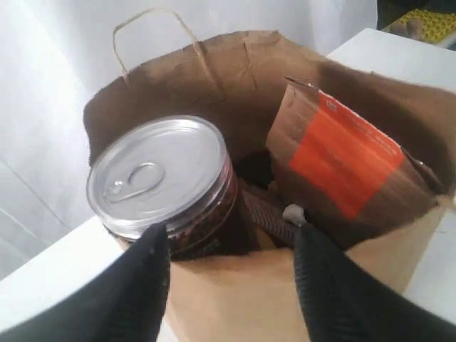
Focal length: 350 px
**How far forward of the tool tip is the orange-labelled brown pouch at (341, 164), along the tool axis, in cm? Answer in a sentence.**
To be level with the orange-labelled brown pouch at (341, 164), the gripper must still advance 13.7 centimetres.

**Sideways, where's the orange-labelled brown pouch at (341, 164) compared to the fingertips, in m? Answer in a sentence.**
Relative to the jaws, the side-to-side position of the orange-labelled brown pouch at (341, 164) is 0.081 metres to the right.

